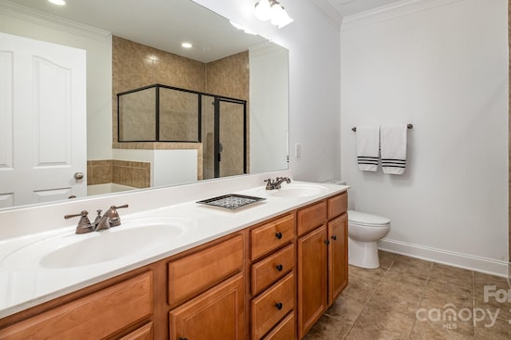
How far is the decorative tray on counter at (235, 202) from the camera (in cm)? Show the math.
Edge pixels: (198, 201), (263, 201)
Actual size ≈ 35.3 cm
Size in pixels = 263 − 198 = 65 px
Focal length ≈ 270 px
Depth = focal length × actual size / size in pixels = 270 × 35.3 / 65 = 146.6 cm
